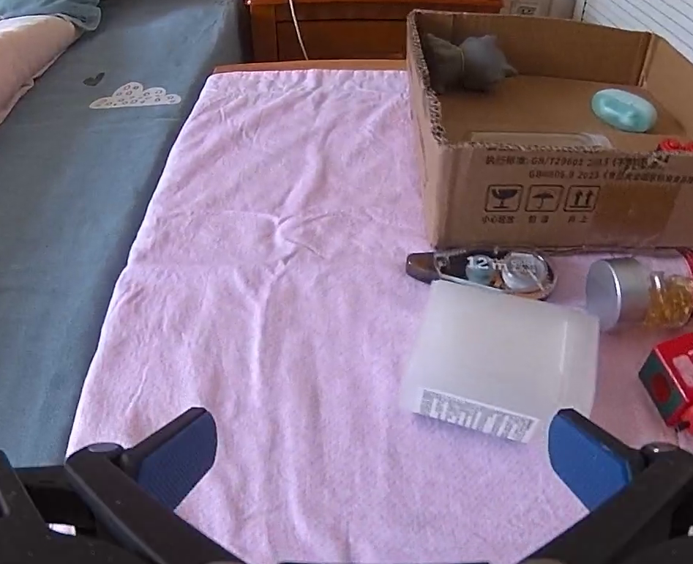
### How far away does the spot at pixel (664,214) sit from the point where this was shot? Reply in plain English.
29.8 centimetres from the camera.

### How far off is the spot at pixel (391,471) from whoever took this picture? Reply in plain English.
It's 23.3 centimetres away.

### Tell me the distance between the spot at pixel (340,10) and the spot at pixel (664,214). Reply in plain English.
roughly 79.3 centimetres

